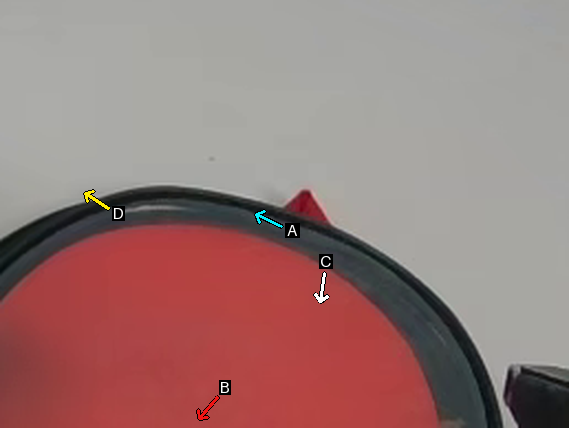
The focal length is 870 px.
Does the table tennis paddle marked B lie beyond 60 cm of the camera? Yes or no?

no

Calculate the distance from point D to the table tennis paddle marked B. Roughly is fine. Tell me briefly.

About 10 cm.

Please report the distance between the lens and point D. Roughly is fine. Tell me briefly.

Estimated at 31 cm.

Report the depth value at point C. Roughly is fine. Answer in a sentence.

Its depth is about 29 cm.

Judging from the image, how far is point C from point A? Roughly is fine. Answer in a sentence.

The distance is about 4 cm.

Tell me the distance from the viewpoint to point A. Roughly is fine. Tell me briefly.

30 cm or so.

